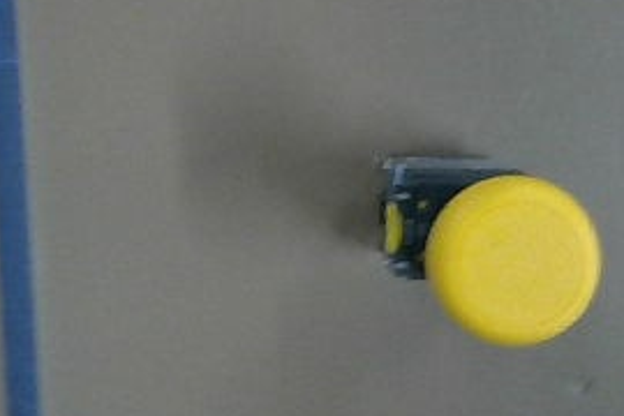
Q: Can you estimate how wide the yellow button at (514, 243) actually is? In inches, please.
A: Approx. 1.5 inches
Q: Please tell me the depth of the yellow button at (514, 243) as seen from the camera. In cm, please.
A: Approx. 24.1 centimetres
